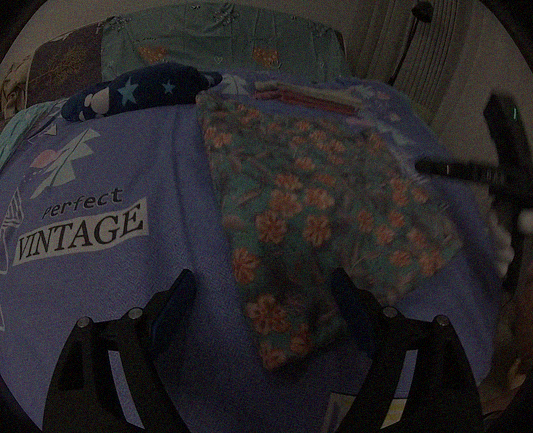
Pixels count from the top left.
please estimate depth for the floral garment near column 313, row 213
12.3 cm
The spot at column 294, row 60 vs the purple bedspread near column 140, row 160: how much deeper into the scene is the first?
70.7 cm
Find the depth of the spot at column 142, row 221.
13.2 cm
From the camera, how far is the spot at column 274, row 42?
81.1 cm
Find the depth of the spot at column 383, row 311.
6.8 cm
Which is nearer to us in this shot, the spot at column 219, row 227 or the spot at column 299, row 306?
the spot at column 299, row 306
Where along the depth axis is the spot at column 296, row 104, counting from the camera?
37.4 cm
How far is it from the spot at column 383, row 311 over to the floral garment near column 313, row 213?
7.2 cm
